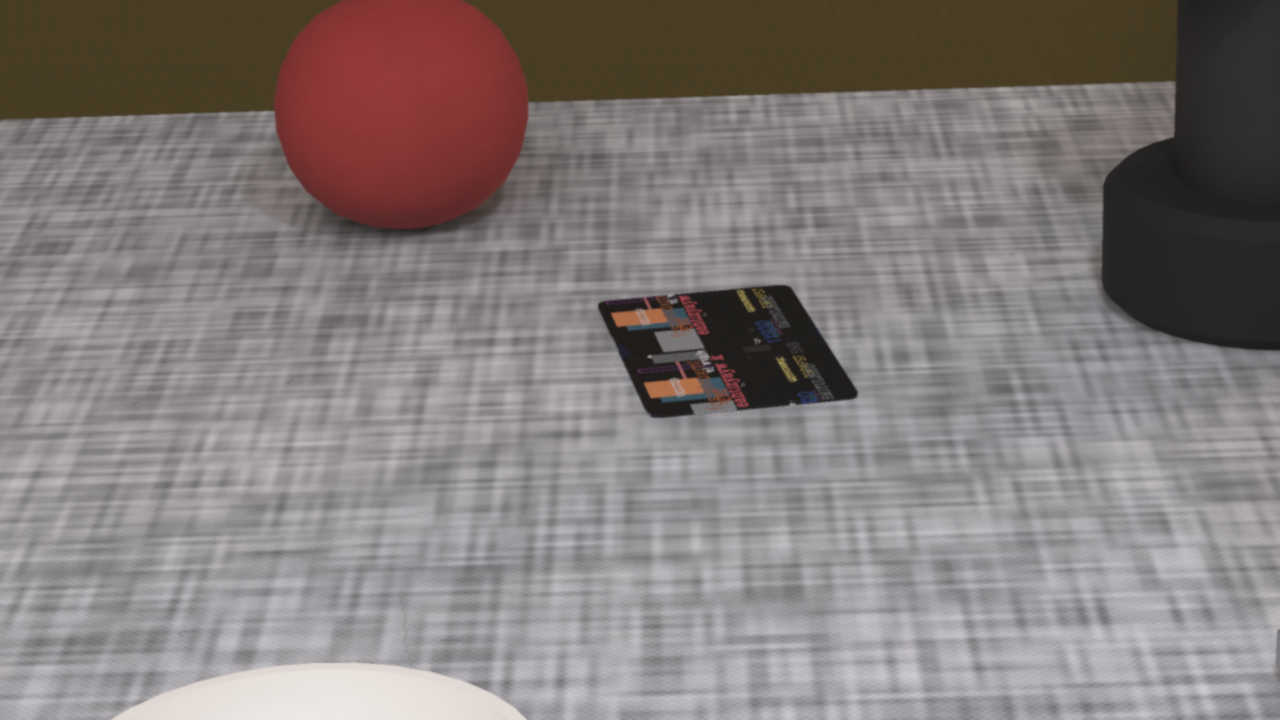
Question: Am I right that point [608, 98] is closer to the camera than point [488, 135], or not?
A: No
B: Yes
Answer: A: No

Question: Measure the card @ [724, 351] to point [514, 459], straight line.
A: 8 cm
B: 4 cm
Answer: A: 8 cm

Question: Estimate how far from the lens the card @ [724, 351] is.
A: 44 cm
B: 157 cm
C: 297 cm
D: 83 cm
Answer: D: 83 cm

